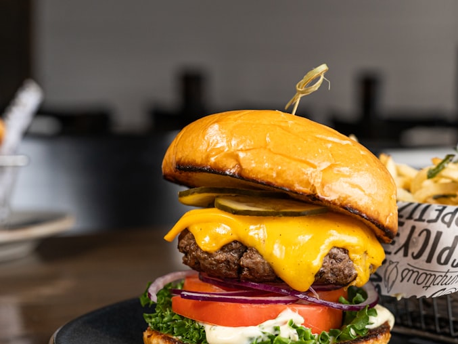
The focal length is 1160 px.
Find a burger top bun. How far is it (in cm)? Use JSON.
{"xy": [284, 162], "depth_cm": 51.0}
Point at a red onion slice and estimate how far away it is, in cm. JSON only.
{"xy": [298, 294], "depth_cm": 53.5}
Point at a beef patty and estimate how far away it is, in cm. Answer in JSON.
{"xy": [256, 263], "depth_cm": 52.6}
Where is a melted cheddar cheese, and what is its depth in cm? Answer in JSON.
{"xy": [286, 240], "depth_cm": 52.3}
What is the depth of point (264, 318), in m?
0.526
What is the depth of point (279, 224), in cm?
52.7
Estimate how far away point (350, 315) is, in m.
0.557
